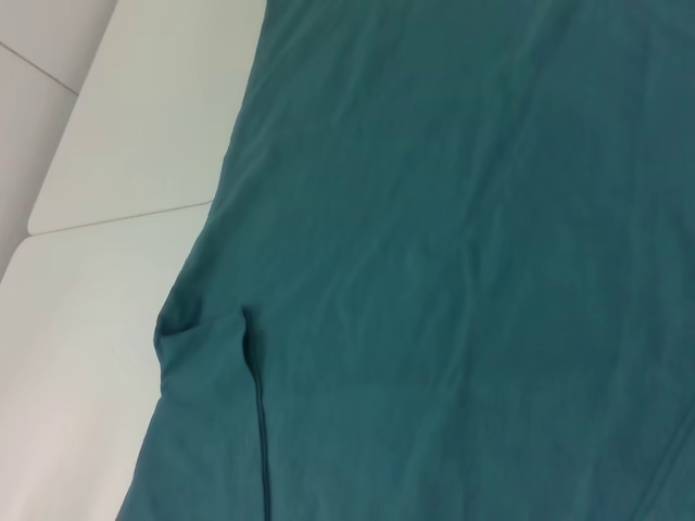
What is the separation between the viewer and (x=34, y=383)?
0.63 meters

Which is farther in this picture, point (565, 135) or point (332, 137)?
point (332, 137)

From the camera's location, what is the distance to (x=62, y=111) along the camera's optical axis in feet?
2.90

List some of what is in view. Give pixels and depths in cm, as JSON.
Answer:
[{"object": "table", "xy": [99, 282], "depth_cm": 63.2}, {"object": "shirt", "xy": [456, 250], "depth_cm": 38.5}]

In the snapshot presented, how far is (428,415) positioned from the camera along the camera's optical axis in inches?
13.86

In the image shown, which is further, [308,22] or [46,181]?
[46,181]

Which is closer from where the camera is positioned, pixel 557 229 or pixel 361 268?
pixel 557 229

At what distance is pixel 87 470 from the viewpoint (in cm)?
52.0

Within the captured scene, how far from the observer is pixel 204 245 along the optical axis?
0.53 m

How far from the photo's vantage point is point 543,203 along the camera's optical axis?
363 mm

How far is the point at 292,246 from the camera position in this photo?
18.64 inches

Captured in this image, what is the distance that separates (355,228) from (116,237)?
12.19 inches

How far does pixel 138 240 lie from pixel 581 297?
0.43 m

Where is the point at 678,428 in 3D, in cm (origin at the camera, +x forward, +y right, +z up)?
(28.0, 13.6, -7.0)

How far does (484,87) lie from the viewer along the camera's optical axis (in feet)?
1.40

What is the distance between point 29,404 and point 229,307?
0.869 feet

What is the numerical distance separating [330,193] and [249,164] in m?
0.11

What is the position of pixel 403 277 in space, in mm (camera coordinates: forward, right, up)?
(401, 30, -9)
